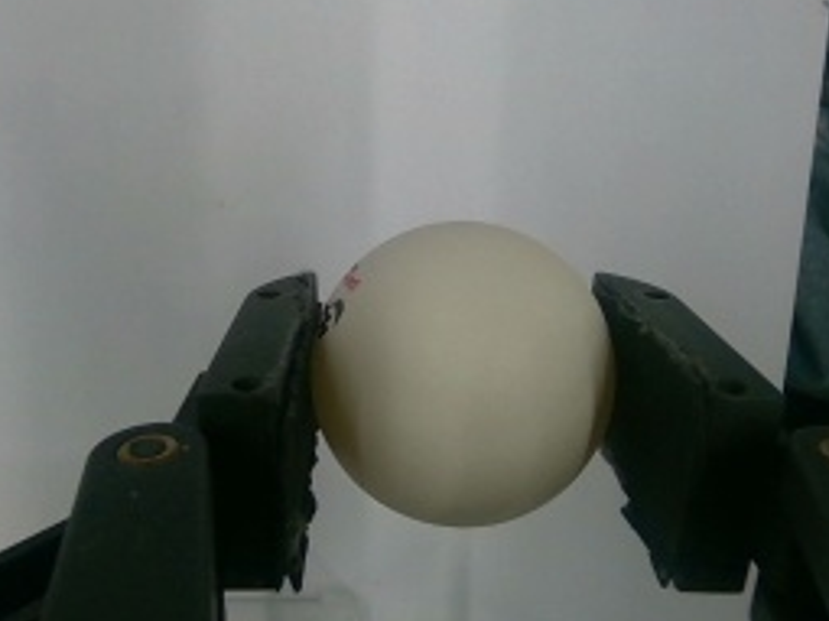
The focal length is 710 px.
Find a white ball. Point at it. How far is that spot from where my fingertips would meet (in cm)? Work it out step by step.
Where the fingertips would meet: pixel (453, 333), depth: about 11.4 cm
White ball: pixel (463, 359), depth: about 7.5 cm
Ahead = object depth - fingertip depth = 7.5 - 11.4 = -3.9 cm
Right of the fingertips: about -0.2 cm
Down from the fingertips: about 0.0 cm
Straight-line distance = sqrt(ahead^2 + right^2 + down^2) = sqrt((-3.9)^2 + (-0.2)^2 + 0.0^2) = 3.9 cm
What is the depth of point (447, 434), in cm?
7.4
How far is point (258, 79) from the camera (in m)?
0.203
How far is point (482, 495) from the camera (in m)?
0.075
